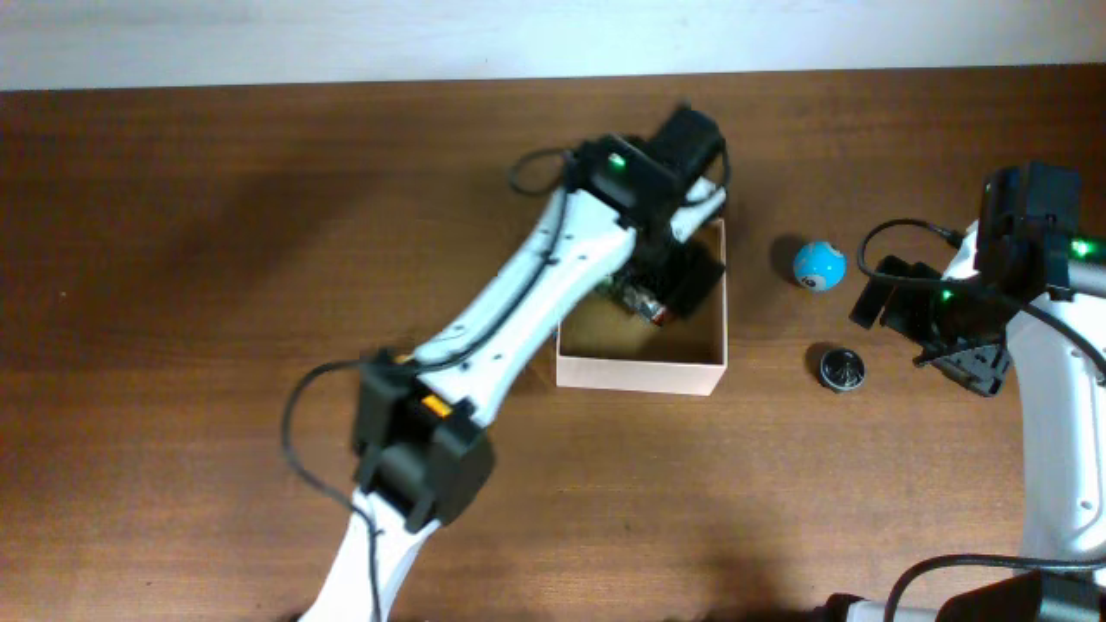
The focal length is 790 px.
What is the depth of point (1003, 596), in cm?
42.5
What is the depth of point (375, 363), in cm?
51.6
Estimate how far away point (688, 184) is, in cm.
65.7
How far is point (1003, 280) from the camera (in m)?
0.522
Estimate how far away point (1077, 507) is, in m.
0.423
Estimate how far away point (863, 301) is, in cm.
70.4
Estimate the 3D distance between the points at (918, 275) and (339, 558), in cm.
53.9
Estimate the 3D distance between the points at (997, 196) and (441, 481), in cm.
46.8
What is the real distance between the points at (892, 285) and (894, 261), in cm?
2.3
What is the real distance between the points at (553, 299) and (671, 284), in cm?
22.3
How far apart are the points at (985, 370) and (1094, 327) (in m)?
0.203
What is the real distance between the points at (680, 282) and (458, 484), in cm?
31.3
